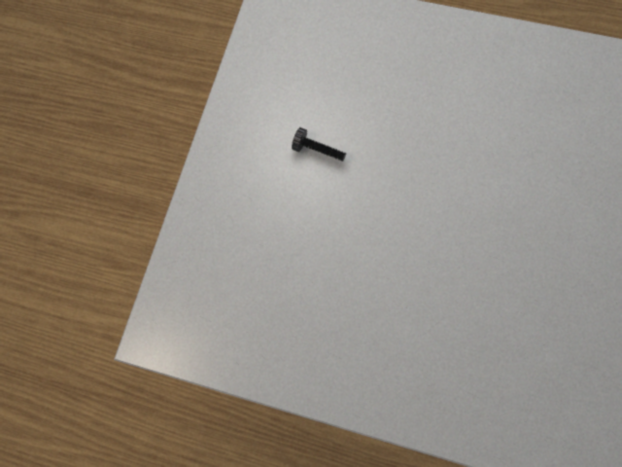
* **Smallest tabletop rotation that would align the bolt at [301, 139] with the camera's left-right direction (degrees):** 24
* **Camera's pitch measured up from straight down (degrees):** 14
